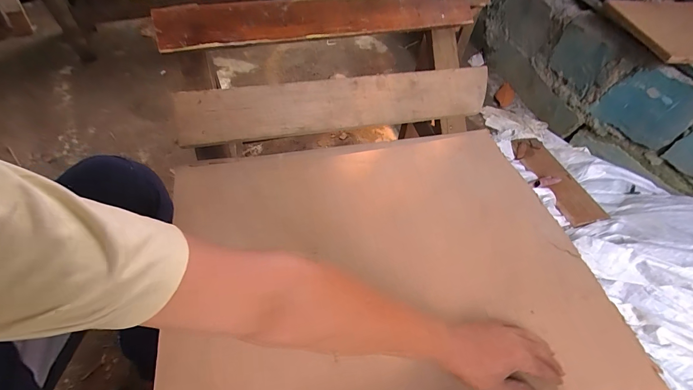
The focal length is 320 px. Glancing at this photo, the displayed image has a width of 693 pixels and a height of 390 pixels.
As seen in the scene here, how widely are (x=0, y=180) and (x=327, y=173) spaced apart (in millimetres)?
452

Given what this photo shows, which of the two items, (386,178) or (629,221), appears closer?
(386,178)

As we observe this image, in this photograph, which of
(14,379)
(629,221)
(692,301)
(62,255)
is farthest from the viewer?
(629,221)

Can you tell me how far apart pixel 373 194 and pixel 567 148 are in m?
0.93

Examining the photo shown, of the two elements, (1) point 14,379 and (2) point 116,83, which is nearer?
(1) point 14,379

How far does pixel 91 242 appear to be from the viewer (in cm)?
19.1

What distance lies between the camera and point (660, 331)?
72.7cm

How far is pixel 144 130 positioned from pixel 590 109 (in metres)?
1.55

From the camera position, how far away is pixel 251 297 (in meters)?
0.24

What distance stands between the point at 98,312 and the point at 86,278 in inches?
0.91

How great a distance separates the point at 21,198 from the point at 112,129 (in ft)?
3.97

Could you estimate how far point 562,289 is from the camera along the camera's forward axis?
485mm

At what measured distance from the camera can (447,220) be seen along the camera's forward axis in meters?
0.56

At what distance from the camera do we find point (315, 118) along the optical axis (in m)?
0.63

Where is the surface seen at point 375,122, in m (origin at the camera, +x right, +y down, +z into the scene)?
(0.060, -0.149, 0.660)

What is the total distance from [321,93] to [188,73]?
0.27 m

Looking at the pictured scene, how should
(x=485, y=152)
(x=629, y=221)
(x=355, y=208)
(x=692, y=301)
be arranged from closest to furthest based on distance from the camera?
(x=355, y=208)
(x=485, y=152)
(x=692, y=301)
(x=629, y=221)

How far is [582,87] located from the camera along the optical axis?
109.6 cm

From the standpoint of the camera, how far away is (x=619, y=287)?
0.80 m

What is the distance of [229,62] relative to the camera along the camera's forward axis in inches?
54.16

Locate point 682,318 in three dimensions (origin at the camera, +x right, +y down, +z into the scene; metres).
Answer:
(0.778, 0.285, 0.743)

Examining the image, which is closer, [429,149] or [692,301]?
[429,149]

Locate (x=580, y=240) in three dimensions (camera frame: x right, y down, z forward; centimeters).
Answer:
(60.4, 11.6, 83.0)
